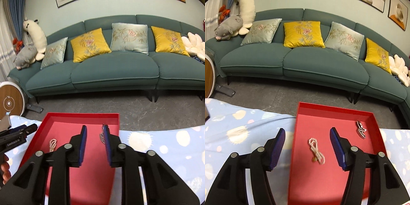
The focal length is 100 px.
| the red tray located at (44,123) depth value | 27 cm |
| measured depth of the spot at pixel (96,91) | 111 cm |
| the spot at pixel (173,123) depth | 61 cm |
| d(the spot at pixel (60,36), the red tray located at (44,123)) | 142 cm |
